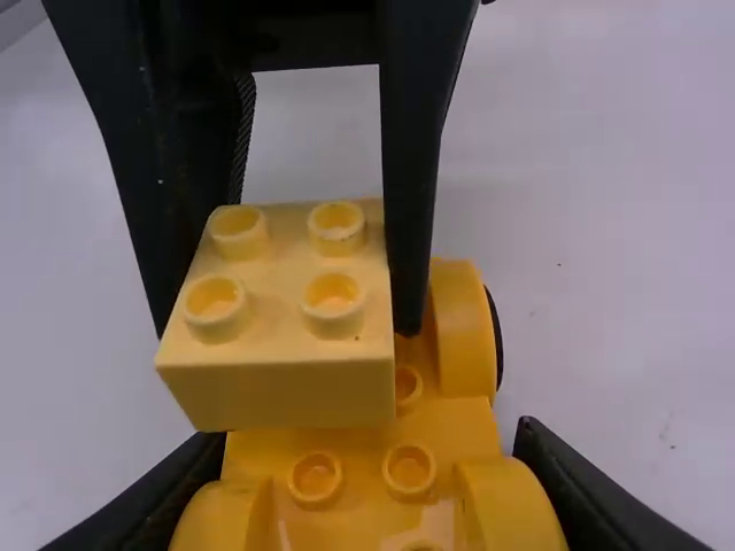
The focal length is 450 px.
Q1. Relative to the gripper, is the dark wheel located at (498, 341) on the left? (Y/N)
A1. N

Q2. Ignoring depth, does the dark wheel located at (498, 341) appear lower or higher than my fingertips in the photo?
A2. The dark wheel located at (498, 341) is higher in the photo.

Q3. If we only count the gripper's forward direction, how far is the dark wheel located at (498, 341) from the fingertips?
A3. About 11 mm, forward only.

